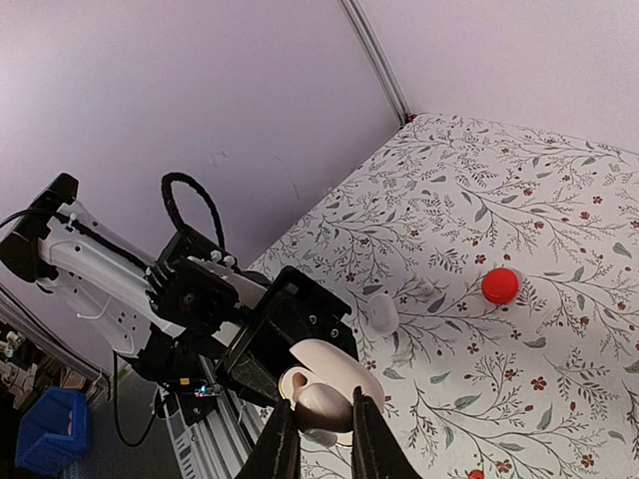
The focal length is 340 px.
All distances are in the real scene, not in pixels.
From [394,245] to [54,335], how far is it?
749 mm

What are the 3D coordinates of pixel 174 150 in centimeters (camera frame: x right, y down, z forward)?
(-29.2, -17.3, 62.2)

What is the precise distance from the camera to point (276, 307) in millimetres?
215

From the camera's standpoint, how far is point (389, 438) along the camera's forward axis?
0.067 metres

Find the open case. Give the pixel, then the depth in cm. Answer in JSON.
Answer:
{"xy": [344, 361], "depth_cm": 14.3}

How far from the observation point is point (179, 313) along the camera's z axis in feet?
0.592

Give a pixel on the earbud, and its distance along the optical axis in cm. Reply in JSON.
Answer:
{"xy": [323, 398], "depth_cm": 8.8}

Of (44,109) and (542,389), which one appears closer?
(542,389)

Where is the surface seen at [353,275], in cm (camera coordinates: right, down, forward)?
(5.4, 6.3, 54.7)

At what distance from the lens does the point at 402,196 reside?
0.623 meters

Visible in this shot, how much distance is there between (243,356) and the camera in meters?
0.209

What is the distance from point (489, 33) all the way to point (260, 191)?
0.577 m

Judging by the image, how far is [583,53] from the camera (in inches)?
14.26

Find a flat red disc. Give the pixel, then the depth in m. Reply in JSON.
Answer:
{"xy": [498, 285], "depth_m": 0.384}

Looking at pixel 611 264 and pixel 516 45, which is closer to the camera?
pixel 611 264

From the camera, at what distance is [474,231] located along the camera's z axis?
48.1 cm

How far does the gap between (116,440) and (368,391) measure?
68.8 centimetres

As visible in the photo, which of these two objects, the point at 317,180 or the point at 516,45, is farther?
the point at 317,180

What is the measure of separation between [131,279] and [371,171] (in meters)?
0.558

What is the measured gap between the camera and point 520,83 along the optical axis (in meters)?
0.512
